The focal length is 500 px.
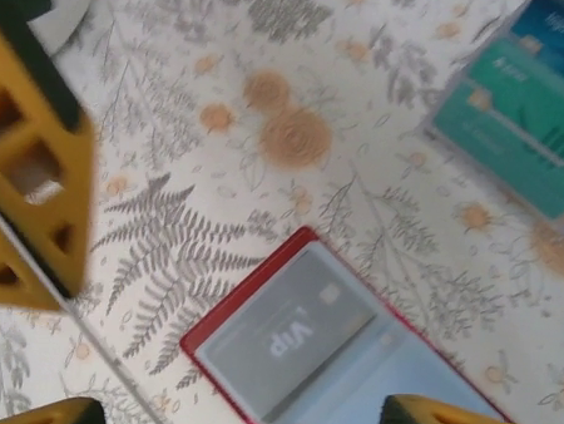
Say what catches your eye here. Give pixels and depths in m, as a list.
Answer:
- grey credit card [292,336]: 0.274 m

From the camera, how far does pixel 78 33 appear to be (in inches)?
14.71

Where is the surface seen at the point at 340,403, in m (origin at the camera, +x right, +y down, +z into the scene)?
(0.031, 0.102, 0.262)

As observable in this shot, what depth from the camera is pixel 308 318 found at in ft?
0.91

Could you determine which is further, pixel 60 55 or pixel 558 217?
pixel 60 55

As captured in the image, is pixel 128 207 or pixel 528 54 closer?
pixel 528 54

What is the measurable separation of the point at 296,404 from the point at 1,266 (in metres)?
0.20

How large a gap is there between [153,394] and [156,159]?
151 millimetres

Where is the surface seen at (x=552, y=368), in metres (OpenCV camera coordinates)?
(0.144, 0.084, 0.270)

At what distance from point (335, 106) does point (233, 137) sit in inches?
2.78

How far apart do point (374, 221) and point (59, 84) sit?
0.23m

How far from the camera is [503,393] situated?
0.27m

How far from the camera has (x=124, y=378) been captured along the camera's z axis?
0.28m

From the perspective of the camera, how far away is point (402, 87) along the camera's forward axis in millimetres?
339

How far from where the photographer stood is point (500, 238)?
297 millimetres

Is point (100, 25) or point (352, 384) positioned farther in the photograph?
point (100, 25)

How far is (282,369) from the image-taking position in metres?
0.27

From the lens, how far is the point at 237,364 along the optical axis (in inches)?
10.68
